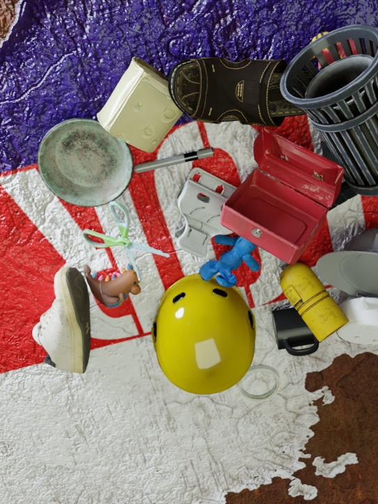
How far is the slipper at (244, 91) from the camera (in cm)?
101.7
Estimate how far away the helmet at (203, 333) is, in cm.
123.7
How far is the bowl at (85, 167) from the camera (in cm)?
108.8
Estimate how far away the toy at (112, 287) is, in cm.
121.0
